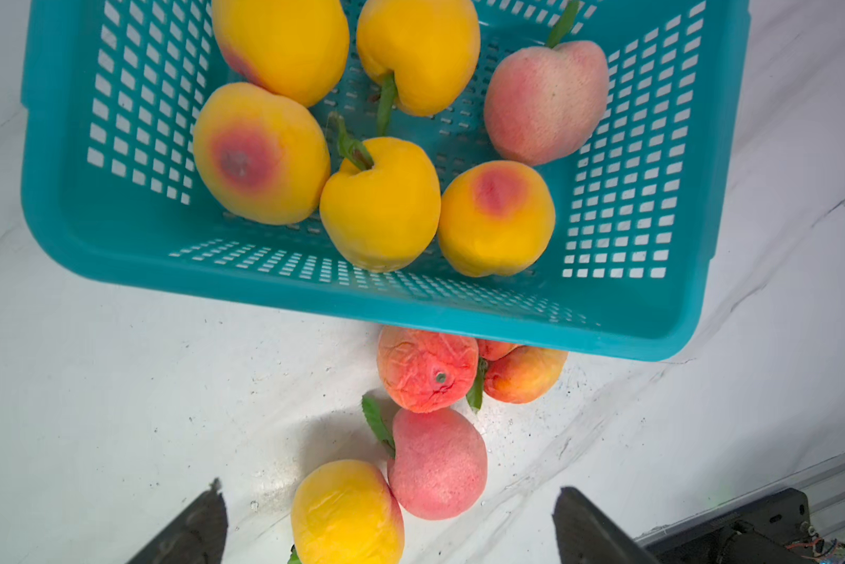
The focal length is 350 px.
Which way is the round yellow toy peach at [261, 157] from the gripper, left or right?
Hmm, left.
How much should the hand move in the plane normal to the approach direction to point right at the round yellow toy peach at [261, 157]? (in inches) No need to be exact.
To center the round yellow toy peach at [261, 157] on the tool axis, the gripper moves 2 in left and 3 in up.
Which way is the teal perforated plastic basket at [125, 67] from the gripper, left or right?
Hmm, left.
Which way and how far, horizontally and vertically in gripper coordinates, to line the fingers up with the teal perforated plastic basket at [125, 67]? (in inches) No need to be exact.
It's 5 in left and 4 in up in the gripper's frame.
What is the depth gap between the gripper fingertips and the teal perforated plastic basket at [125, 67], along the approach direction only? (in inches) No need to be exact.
6 in.
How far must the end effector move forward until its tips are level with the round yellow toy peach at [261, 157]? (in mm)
138 mm or so.
